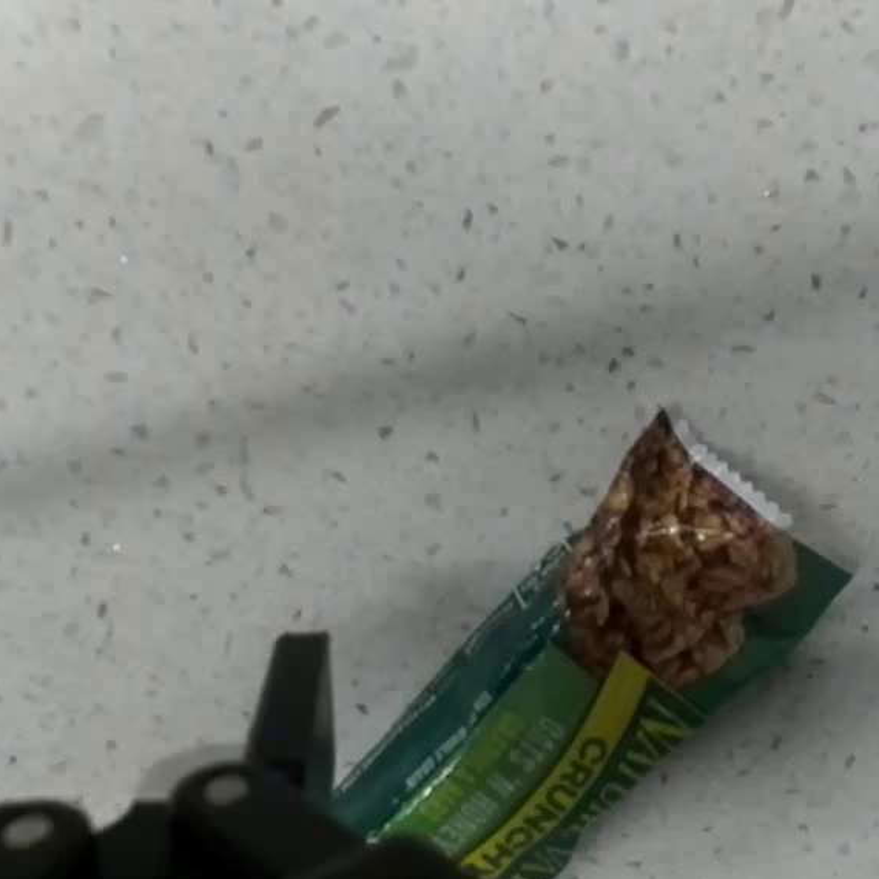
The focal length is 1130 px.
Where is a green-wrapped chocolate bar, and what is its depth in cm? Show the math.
Pixel: (668, 603)
Opposite edges: (498, 608), (666, 752)
Apparent size = √((666 − 498)² + (752 − 608)²) = 221 px
Actual size ≈ 4.0 cm
Depth = focal length × actual size / apparent size = 1130 × 4.0 / 221 = 20.5 cm
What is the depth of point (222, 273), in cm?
19.2
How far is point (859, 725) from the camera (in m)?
0.231
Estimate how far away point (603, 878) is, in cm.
23.8
